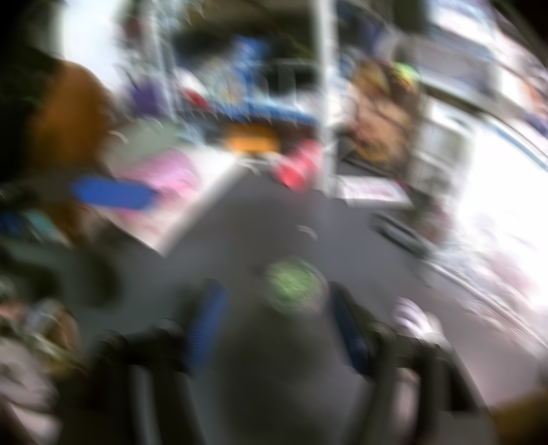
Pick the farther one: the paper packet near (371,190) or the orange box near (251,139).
The orange box
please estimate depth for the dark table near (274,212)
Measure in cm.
22.2 cm
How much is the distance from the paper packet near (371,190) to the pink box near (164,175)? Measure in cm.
25.7 cm
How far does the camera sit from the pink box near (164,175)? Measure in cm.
23.7 cm
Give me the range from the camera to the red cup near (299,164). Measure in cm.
23.0 cm
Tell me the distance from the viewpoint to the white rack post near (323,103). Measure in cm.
16.2 cm
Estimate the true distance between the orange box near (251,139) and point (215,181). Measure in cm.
9.0 cm
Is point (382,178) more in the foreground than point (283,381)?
No
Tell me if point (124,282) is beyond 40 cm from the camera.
No
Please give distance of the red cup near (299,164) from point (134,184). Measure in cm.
17.4 cm
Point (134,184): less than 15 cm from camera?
Yes
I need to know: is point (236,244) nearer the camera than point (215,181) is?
Yes
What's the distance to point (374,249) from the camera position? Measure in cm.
17.8 cm
